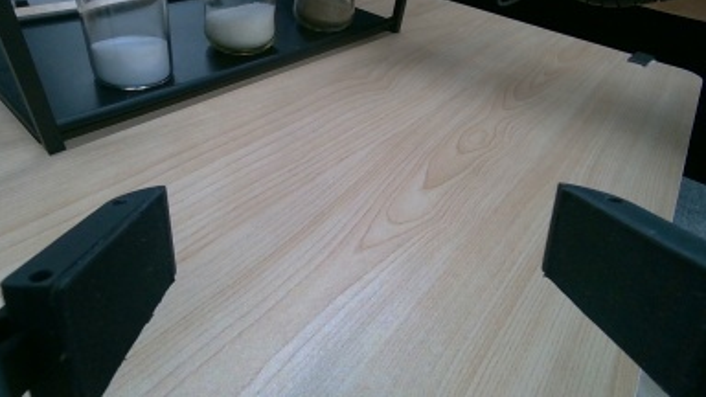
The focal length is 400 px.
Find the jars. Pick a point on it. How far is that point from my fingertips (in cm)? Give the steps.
Where the fingertips would meet: pixel (352, 200), depth ≈ 11.2 cm
Jars: pixel (124, 26), depth ≈ 28.9 cm
Forward = object depth - fingertip depth = 28.9 - 11.2 = 17.7 cm
Right of the fingertips ≈ -14.9 cm
Down from the fingertips ≈ -11.6 cm
Total distance = √(forward² + right² + down²) = √(17.7² + (-14.9)² + (-11.6)²) = 25.9 cm
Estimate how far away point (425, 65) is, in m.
0.473
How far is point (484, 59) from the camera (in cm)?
51.3
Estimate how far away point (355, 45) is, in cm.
49.5
